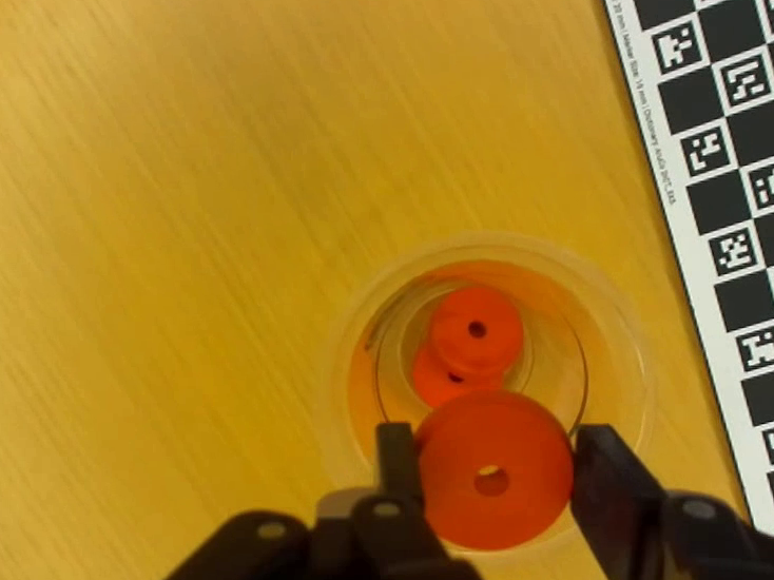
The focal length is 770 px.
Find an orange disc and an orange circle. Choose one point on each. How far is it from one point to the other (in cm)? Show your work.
Orange disc: pixel (497, 462), depth ≈ 16.6 cm
Orange circle: pixel (473, 323), depth ≈ 29.9 cm
Difference in the image plane ≈ 4.1 cm
Depth difference = 29.9 − 16.6 = 13.3 cm
Straight-line distance = √(difference in the image plane² + depth difference²) = √(4.1² + 13.3²) = 13.9 cm
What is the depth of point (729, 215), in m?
0.299
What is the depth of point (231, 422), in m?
0.339
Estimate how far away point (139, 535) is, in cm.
35.1
